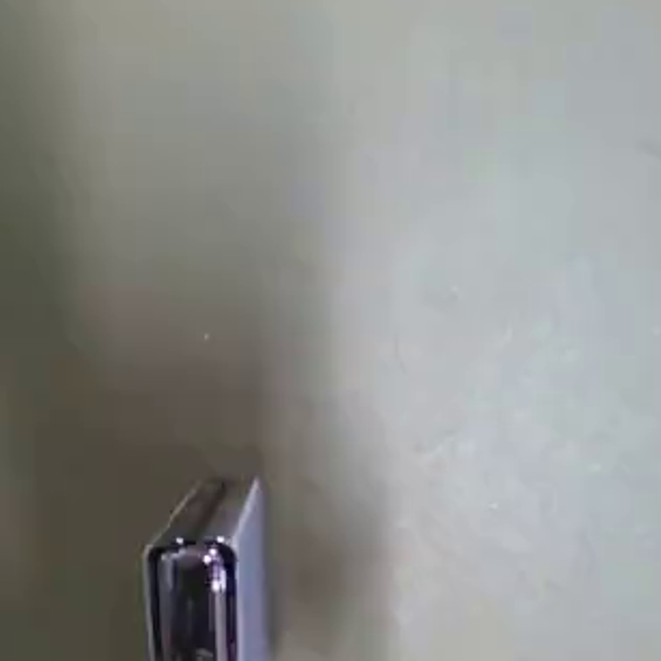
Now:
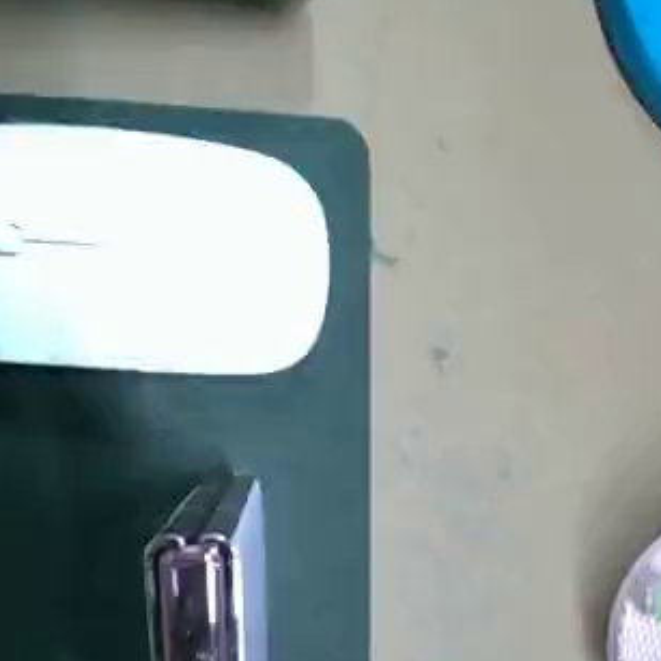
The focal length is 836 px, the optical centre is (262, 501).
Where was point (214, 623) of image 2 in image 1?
moved
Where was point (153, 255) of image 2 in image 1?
out of view
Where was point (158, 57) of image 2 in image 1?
out of view
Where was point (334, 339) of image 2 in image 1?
out of view
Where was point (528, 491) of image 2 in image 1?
out of view
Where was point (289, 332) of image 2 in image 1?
out of view
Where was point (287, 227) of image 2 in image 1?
out of view
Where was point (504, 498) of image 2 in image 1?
out of view
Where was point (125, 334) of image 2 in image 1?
out of view
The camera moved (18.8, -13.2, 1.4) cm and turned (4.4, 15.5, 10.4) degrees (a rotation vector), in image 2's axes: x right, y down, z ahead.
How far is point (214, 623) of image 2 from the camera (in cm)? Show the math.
In image 1: it moved, so can't triangulate
Depth ≈ 12.1 cm
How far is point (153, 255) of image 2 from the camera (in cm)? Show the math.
In image 1: out of view, so can't triangulate
Depth ≈ 20.9 cm
